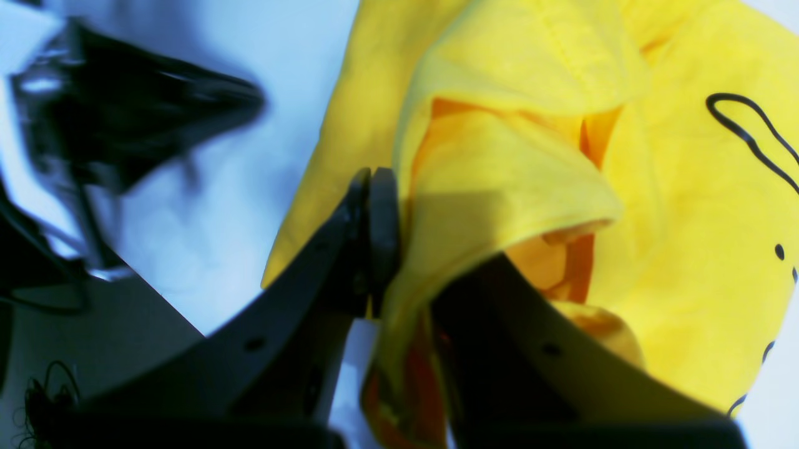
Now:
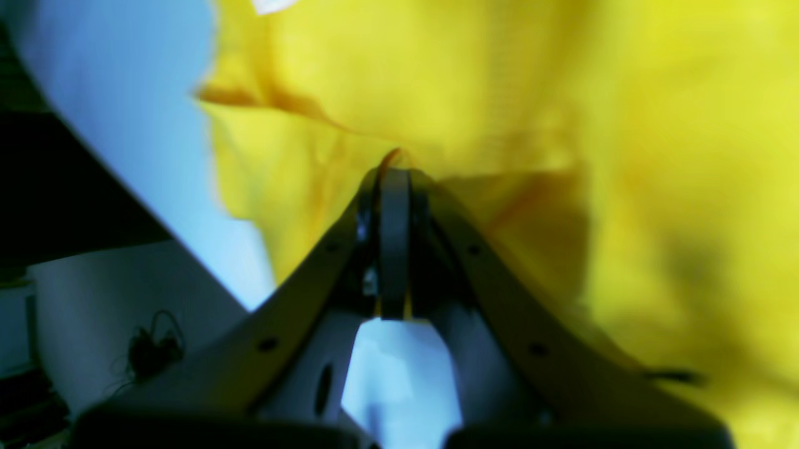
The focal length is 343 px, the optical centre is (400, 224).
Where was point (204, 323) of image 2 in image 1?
[108, 373]
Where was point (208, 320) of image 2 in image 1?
[113, 369]
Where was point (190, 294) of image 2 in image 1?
[92, 338]
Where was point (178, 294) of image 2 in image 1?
[76, 340]
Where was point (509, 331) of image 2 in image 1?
on the gripper
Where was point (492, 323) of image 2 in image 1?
on the gripper
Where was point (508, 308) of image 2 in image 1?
on the gripper
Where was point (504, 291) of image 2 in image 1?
on the gripper
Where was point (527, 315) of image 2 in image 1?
on the gripper
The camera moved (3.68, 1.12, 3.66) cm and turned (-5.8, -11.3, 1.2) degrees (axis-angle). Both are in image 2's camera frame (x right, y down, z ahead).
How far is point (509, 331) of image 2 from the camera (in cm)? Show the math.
In image 1: it moves with the camera, so can't triangulate
Depth by eye ~ 6.1 cm
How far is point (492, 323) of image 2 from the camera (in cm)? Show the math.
In image 1: it moves with the camera, so can't triangulate
Depth by eye ~ 6.2 cm
